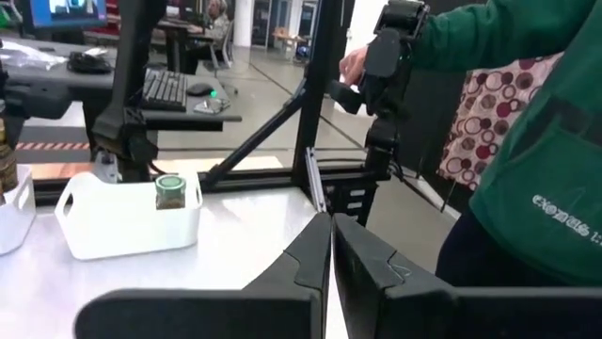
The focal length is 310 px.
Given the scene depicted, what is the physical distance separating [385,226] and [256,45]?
394.8 cm

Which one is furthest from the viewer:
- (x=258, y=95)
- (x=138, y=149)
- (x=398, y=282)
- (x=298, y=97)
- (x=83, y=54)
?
(x=258, y=95)

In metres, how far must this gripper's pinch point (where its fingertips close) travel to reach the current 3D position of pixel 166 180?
0.42

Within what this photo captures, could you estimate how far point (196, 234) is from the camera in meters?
0.51

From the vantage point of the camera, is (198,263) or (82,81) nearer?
(198,263)

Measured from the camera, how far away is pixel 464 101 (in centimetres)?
215.0

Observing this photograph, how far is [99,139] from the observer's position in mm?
535

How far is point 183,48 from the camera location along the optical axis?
121.06 inches

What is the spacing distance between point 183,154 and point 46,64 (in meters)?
1.63

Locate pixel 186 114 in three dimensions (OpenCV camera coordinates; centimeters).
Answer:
(-35.5, -17.6, 92.2)

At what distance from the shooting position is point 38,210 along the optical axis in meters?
0.52

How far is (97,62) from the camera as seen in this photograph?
888 mm

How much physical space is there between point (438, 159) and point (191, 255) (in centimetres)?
235.6

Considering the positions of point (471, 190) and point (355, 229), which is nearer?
point (355, 229)

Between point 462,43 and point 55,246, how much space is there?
0.70 m

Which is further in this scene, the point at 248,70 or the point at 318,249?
the point at 248,70

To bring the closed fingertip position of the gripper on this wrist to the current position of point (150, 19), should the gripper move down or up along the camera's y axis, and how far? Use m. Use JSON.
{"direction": "up", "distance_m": 0.272}

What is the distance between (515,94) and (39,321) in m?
2.30

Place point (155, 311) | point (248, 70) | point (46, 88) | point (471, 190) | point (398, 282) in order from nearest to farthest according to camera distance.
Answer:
1. point (155, 311)
2. point (398, 282)
3. point (46, 88)
4. point (471, 190)
5. point (248, 70)

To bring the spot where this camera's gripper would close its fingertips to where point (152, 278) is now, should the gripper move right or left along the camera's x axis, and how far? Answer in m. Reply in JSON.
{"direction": "left", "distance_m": 0.229}

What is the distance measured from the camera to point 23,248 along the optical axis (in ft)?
1.47

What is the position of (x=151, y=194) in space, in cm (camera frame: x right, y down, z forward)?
(-28.2, 4.1, 56.4)

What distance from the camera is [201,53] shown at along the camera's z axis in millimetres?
3439

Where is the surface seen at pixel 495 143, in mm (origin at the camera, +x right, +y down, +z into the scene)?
(1270, -191, 2004)

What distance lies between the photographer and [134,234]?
0.45 meters

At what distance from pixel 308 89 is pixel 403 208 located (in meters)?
1.89

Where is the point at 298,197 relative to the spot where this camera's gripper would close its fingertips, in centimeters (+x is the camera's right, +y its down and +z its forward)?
(-2.2, 3.9, 60.0)
